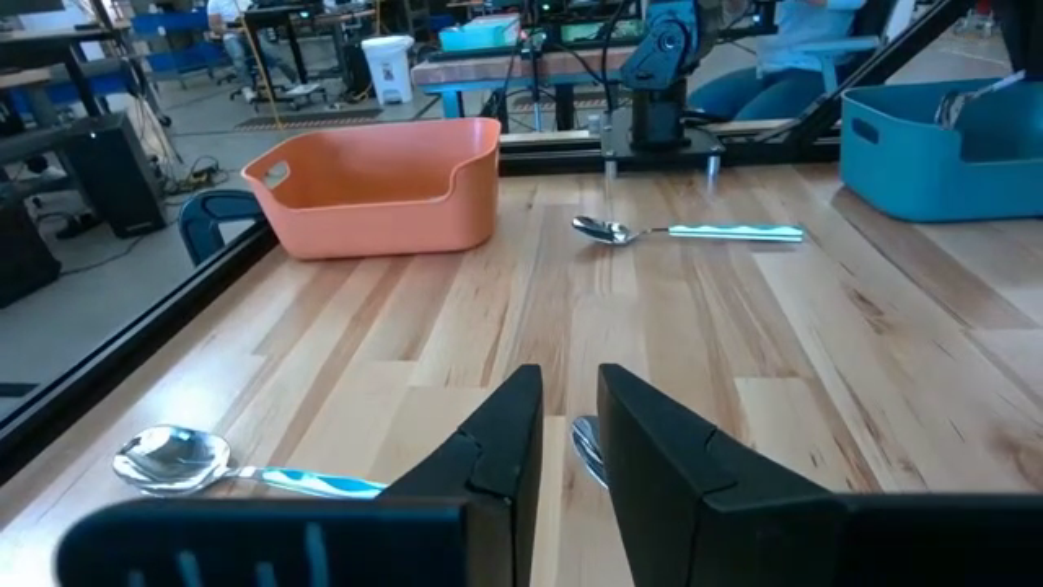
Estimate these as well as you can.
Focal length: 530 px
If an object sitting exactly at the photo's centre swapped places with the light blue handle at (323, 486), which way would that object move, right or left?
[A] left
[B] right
[A]
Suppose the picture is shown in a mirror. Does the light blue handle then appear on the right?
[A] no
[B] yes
[B]
